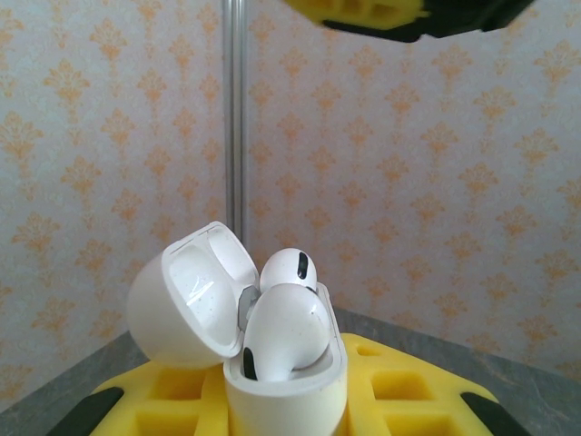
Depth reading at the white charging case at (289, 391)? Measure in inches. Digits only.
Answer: 2.1
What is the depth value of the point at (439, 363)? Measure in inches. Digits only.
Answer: 22.6
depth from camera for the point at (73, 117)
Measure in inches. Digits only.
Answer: 18.7
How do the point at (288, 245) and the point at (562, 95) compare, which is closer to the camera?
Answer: point at (562, 95)
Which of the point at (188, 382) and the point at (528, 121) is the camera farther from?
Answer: point at (528, 121)
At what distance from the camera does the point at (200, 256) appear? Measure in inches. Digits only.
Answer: 3.0
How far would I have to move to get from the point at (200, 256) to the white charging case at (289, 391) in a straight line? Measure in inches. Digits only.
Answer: 1.4
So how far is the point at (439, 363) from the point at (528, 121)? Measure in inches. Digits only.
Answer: 15.9
